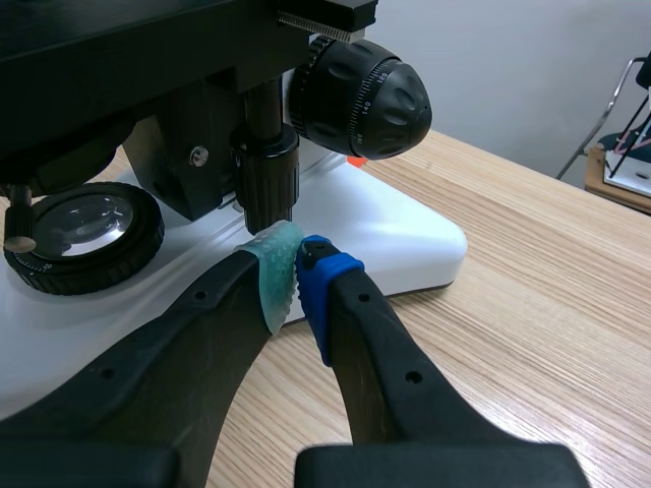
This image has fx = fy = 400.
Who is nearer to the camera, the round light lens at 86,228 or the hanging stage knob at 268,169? The hanging stage knob.
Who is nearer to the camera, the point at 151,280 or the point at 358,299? The point at 358,299.
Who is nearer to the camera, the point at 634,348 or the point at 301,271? The point at 301,271.
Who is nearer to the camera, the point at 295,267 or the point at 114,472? The point at 114,472.
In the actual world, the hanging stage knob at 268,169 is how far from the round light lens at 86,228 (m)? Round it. 0.09 meters.
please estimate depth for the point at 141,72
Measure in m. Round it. 0.10 meters.
